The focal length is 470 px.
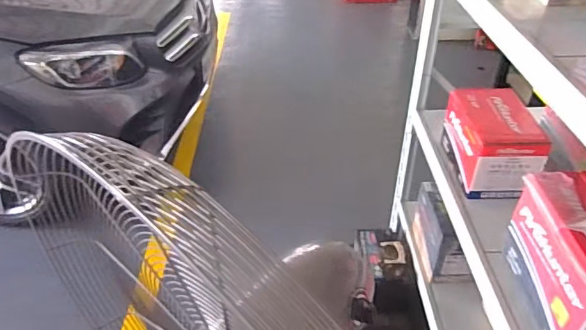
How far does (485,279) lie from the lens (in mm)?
1101

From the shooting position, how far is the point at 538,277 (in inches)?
38.76

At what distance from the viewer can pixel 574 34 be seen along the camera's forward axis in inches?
38.63

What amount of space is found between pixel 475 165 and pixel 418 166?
49.1cm

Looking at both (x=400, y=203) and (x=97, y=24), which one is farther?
(x=97, y=24)

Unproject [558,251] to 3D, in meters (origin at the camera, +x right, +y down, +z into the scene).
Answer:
(0.509, 0.166, 0.898)

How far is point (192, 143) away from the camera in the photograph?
2.752 meters

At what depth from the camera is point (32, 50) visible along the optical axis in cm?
175.2

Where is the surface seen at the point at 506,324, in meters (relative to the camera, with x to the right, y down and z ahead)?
(0.455, 0.339, 0.995)

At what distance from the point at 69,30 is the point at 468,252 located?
7.049ft

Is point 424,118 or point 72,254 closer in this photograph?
point 424,118

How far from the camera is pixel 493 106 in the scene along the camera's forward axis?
51.40 inches

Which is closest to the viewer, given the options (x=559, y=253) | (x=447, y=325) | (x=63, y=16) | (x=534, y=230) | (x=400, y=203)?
(x=559, y=253)

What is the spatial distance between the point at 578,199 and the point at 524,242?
0.159m

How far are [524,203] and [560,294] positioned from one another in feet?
0.689

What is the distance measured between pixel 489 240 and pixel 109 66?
1.604m

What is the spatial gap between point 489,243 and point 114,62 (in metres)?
1.613

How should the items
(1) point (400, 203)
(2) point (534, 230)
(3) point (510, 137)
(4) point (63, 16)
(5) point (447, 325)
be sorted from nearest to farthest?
(2) point (534, 230) < (3) point (510, 137) < (5) point (447, 325) < (1) point (400, 203) < (4) point (63, 16)

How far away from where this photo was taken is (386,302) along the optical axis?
5.409 feet

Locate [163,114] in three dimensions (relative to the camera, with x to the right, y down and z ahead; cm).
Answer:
(-58.4, -22.6, 210.7)

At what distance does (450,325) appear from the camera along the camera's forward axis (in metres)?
1.472

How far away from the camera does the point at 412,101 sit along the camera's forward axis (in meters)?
1.684
